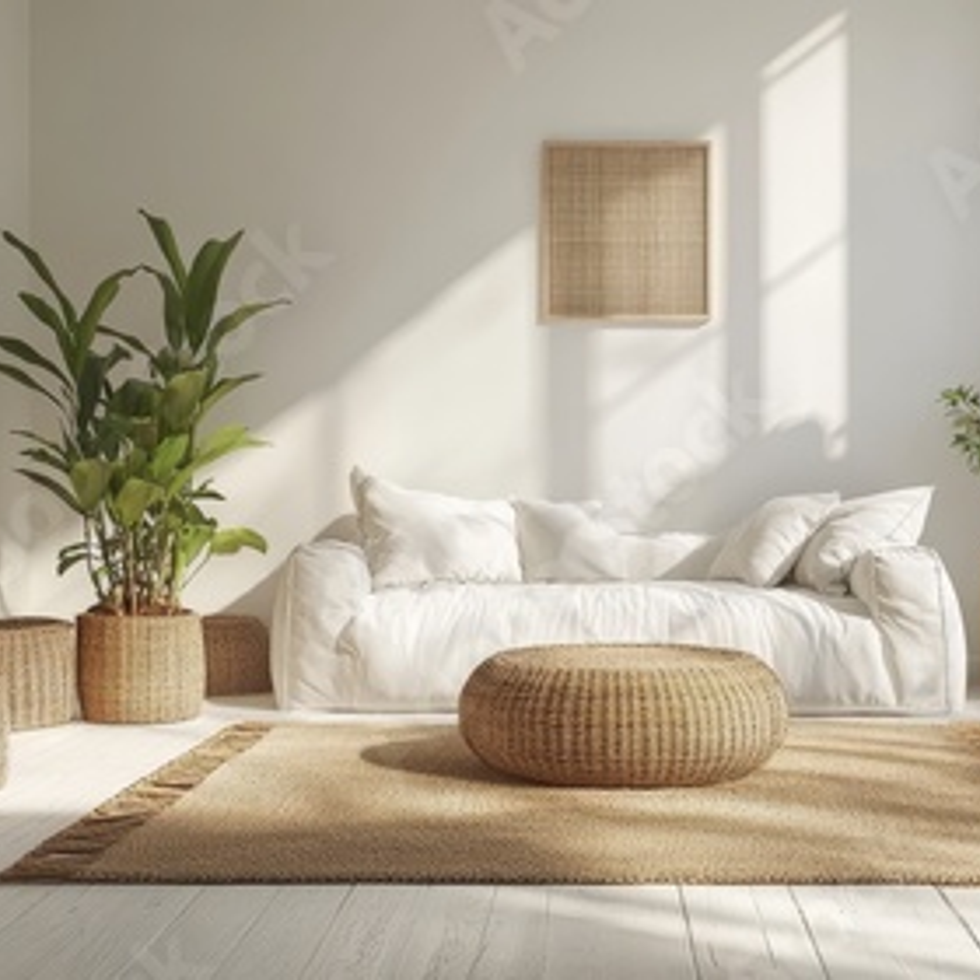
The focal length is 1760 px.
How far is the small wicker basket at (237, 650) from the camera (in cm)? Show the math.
Edge pixels: (236, 613), (236, 697)
Physical size ≈ 30.1 cm
Apparent size = 697 − 613 = 84 px
Depth = focal length × physical size ÷ apparent size = 1760 × 30.1 ÷ 84 = 630.7 cm
